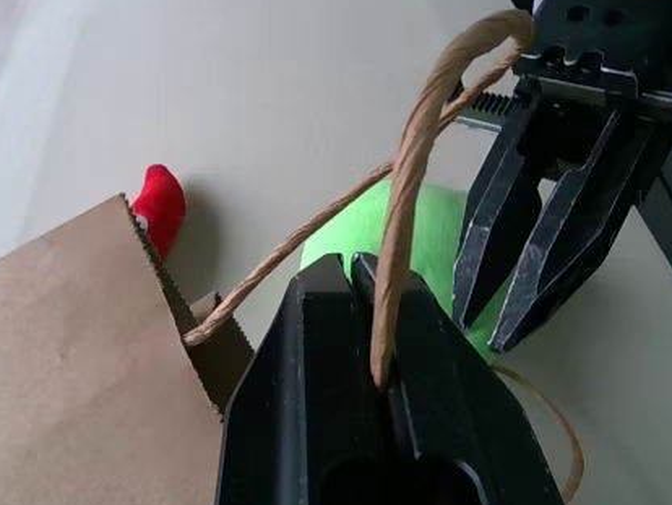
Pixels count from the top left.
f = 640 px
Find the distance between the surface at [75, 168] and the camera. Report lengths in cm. 37.8
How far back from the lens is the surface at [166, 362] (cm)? 11.5
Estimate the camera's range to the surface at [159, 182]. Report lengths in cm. 32.7
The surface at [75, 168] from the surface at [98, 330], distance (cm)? 28.2
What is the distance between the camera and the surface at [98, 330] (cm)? 12.7
